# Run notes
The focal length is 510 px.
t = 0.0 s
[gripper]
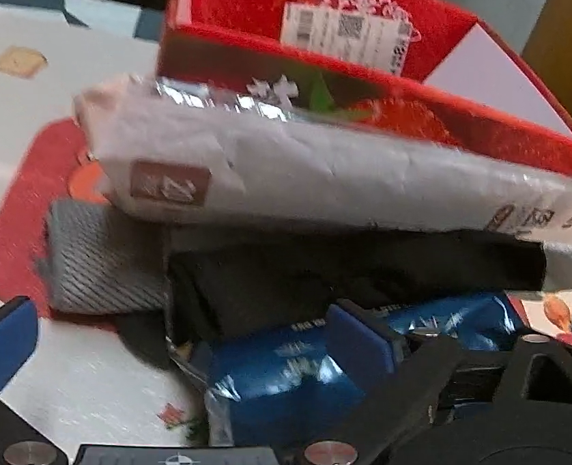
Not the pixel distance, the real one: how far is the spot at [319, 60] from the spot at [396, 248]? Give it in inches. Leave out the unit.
4.1
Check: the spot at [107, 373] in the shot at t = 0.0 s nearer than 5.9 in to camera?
no
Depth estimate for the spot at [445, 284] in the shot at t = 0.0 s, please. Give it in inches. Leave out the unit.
8.4
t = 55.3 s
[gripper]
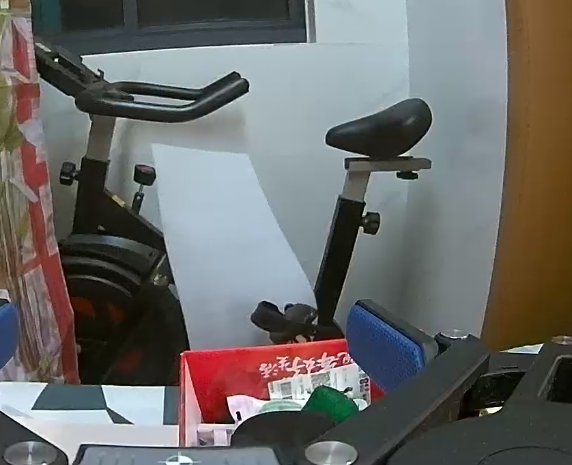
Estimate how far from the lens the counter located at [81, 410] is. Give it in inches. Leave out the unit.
26.1
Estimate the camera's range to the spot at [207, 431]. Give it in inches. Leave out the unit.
21.1
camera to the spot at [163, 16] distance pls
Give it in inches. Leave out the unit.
54.6
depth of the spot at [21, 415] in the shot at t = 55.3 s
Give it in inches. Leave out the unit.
24.9
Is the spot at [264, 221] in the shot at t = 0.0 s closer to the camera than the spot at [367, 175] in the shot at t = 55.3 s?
yes
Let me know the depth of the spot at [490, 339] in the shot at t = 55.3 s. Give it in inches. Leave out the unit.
38.9
